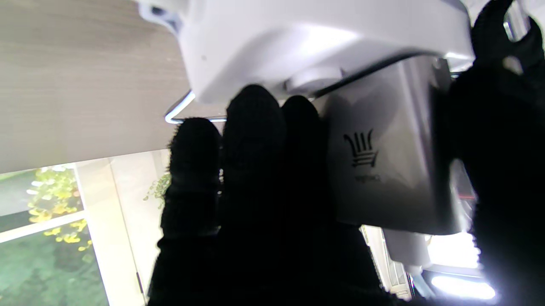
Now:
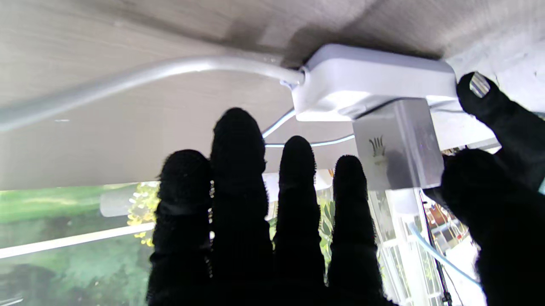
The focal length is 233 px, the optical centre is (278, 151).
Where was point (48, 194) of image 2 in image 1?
out of view
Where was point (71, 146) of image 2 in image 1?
out of view
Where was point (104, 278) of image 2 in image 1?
[11, 289]
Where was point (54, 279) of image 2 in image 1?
out of view
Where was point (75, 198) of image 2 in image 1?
out of view
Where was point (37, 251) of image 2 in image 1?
out of view
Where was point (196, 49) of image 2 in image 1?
out of view
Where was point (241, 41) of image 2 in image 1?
out of view
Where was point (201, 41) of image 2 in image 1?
out of view
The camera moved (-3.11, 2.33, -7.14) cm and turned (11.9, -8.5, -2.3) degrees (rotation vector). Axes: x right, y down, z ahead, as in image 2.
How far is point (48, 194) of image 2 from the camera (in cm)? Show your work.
Same point in image 1: out of view, so can't triangulate
Depth by eye ~ 35.4 cm
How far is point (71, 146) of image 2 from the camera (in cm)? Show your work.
Same point in image 1: out of view, so can't triangulate
Depth by eye ~ 20.9 cm
